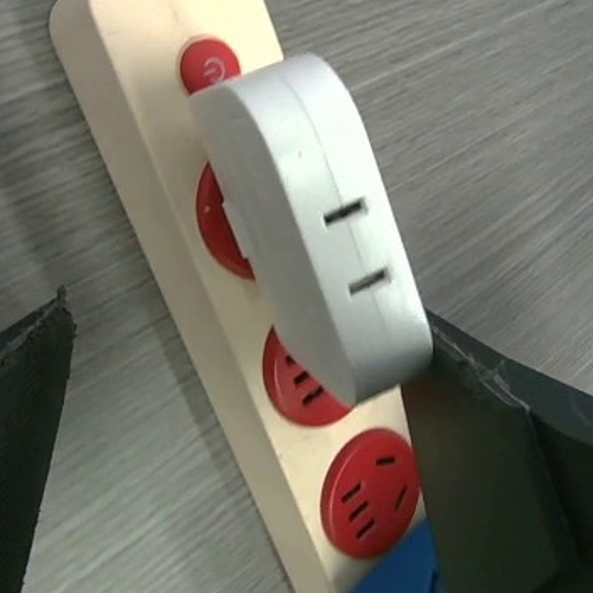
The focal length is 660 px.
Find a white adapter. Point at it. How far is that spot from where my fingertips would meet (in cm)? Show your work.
Where the fingertips would meet: at (239, 322), depth ~ 14.9 cm
White adapter: at (310, 216), depth ~ 11.2 cm
Ahead = object depth - fingertip depth = 11.2 - 14.9 = -3.7 cm
Right of the fingertips ~ 1.3 cm
Down from the fingertips ~ -2.2 cm
Straight-line distance = sqrt(ahead**2 + right**2 + down**2) = sqrt((-3.7)**2 + 1.3**2 + (-2.2)**2) = 4.5 cm
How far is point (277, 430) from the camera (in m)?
0.172
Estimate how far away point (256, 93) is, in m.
0.115
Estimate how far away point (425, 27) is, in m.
0.238
